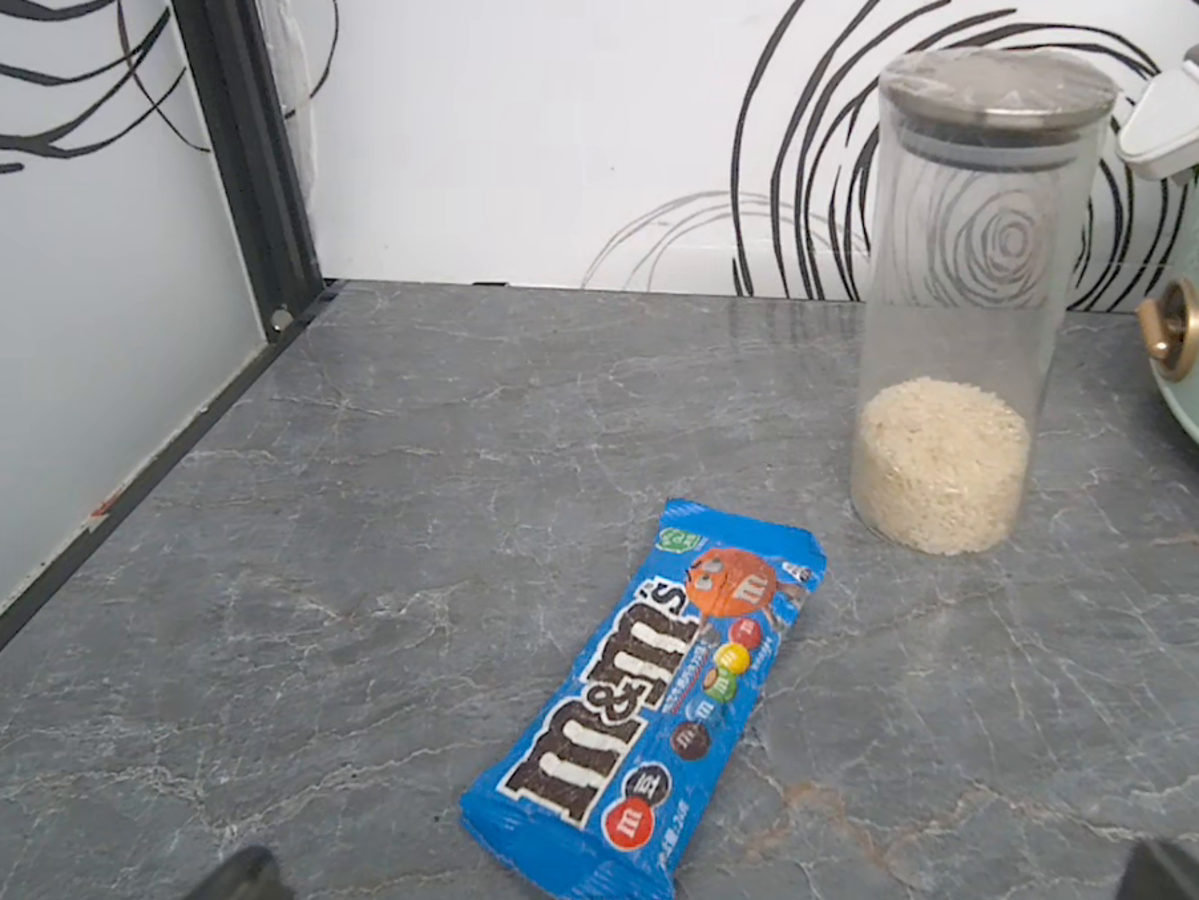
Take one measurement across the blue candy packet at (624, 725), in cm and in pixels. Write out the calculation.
Real span ≈ 12.8 cm
Edge pixels: (549, 894), (720, 512)
Apparent span = sqrt((720 - 549)^2 + (894 - 512)^2) = 419 px
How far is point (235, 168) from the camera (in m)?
0.499
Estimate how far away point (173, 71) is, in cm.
46.4
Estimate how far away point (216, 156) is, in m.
0.495
